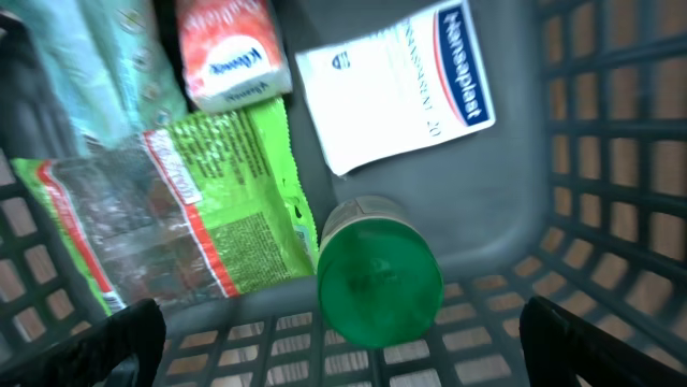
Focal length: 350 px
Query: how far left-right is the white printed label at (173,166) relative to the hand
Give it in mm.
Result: Left by 106 mm
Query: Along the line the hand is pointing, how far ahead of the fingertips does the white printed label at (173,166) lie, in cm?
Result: Approximately 13.1 cm
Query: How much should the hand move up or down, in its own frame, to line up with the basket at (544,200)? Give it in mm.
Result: Down by 38 mm
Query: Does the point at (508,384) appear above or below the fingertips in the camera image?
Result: Below
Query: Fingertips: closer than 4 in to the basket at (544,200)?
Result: No
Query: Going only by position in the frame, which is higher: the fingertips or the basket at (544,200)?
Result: The basket at (544,200)
